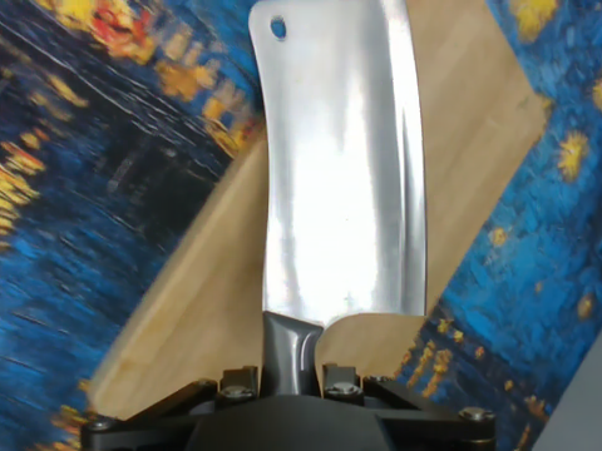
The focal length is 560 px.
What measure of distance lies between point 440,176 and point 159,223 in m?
0.210

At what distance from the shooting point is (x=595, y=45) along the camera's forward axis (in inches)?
20.26

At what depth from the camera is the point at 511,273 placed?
0.559 meters

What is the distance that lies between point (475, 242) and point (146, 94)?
0.333 metres

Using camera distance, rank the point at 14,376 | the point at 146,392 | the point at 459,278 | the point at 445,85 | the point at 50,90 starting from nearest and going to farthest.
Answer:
the point at 50,90
the point at 14,376
the point at 146,392
the point at 445,85
the point at 459,278

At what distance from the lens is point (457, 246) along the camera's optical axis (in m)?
0.452

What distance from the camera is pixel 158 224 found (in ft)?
0.971

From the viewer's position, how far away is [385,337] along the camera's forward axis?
1.417 ft

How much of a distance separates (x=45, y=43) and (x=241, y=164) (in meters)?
0.109

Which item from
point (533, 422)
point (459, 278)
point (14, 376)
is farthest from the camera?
point (533, 422)

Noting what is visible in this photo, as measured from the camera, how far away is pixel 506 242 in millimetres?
534

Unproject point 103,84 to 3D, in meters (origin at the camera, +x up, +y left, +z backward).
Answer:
(0.063, 0.089, -0.255)

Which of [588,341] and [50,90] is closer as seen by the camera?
[50,90]

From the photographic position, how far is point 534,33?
0.450 m

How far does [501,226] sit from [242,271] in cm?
29.1

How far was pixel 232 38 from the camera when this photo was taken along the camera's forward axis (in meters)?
0.286

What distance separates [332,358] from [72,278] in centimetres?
19.3

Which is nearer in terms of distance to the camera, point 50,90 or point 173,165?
point 50,90

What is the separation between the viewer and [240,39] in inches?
11.36

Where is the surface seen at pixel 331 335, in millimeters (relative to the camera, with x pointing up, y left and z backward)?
(-75, -21, -389)

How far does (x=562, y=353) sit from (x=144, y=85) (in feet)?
2.109

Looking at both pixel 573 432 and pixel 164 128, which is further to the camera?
pixel 573 432

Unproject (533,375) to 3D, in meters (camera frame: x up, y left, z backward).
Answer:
(-0.178, -0.276, -0.677)
